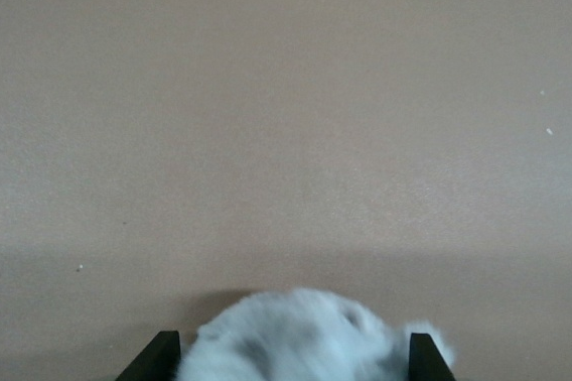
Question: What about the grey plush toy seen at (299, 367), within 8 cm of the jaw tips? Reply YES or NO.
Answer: YES

